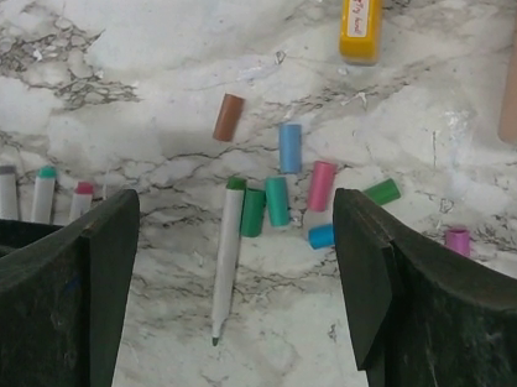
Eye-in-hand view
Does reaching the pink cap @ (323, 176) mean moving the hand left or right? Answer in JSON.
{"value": "right"}
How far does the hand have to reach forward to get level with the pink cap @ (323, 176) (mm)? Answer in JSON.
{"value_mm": 91}
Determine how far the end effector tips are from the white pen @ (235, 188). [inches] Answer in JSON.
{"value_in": 6.7}
